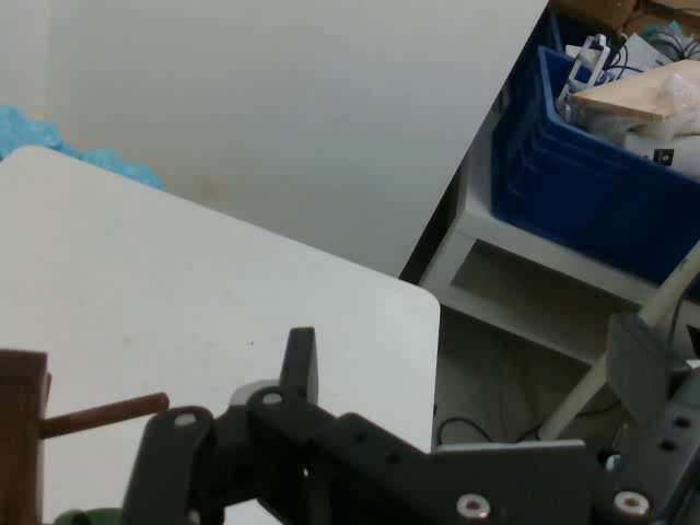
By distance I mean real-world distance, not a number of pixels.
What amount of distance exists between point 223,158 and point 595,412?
3.828 feet

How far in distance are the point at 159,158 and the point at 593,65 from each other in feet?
3.112

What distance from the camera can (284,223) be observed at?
1.433 metres

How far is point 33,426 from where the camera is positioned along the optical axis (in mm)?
303

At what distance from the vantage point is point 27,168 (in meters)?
0.818

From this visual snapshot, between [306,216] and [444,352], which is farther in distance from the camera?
[444,352]

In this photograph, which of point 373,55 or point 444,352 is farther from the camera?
point 444,352

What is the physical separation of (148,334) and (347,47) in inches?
26.38

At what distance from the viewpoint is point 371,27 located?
1.131 m

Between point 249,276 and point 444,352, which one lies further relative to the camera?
point 444,352

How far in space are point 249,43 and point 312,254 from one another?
1.587 ft

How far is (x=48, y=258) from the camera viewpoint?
73.4 cm

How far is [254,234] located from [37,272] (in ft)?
0.893

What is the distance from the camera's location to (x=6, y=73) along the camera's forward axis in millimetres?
1118

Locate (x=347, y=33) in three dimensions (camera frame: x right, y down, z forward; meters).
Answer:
(-0.006, -0.393, 1.143)

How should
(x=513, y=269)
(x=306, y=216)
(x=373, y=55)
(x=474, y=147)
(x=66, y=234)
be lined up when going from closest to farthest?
(x=66, y=234)
(x=373, y=55)
(x=306, y=216)
(x=474, y=147)
(x=513, y=269)

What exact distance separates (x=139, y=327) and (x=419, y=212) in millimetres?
771

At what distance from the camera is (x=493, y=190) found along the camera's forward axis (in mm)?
1422

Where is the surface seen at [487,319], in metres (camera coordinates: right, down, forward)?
(0.316, 0.135, 1.531)

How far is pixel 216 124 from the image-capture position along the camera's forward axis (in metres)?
1.294

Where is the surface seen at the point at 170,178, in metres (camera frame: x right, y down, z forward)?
(-0.379, -0.174, 1.395)

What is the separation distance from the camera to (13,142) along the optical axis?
0.954 m

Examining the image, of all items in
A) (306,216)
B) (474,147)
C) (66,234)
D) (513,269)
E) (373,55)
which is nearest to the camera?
(66,234)
